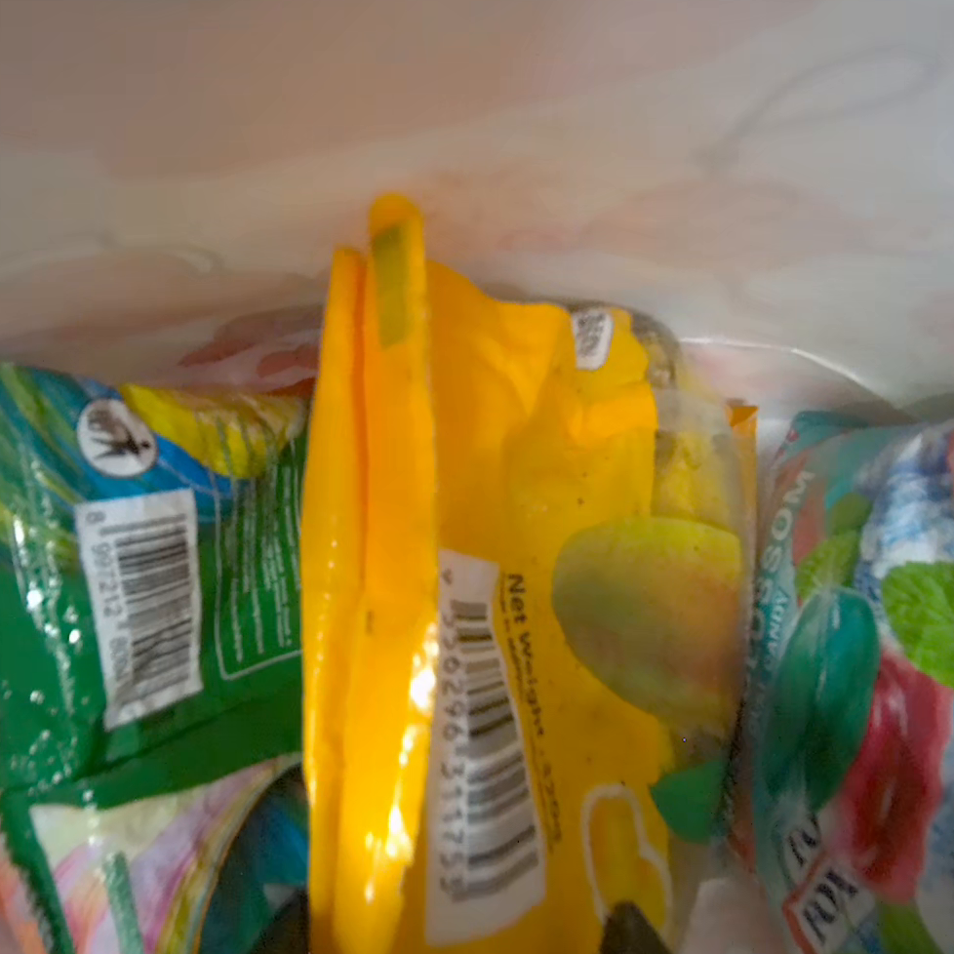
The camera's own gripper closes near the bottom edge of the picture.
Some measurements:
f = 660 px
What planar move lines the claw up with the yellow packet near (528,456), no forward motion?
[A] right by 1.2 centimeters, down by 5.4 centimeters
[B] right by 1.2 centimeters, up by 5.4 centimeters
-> B
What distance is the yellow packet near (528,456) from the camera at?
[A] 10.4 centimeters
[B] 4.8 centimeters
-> A
